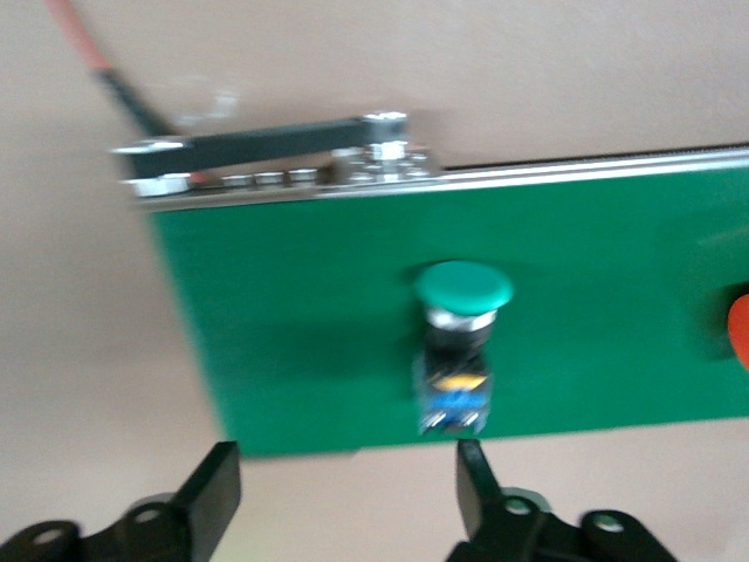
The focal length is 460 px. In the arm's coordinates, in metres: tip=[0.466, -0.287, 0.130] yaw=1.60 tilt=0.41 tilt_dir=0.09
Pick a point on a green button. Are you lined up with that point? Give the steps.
Green button: pixel (458, 340)
Going straight down, the gripper lands at: (353, 342)
Error right in the image: about 0.049 m
Error up in the image: about 0.011 m
Image right, in the arm's axes = (cos(yaw), sin(yaw)) = (cos(1.60), sin(1.60)) = (-0.029, 1.000)
Image up, in the arm's axes = (-sin(yaw), cos(yaw)) = (-1.000, -0.029)
Move = error right * image right + error up * image up = 0.049 * (-0.029, 1.000) + 0.011 * (-1.000, -0.029) = (-0.012, 0.049) m
Target = tip + move = (0.466, -0.287) + (-0.012, 0.049) = (0.454, -0.238) m
Distance to move = sqrt((-0.012)^2 + 0.049^2) = 0.050 m
Lined up (within 0.02 m)? 0.050 >= 0.02, so no
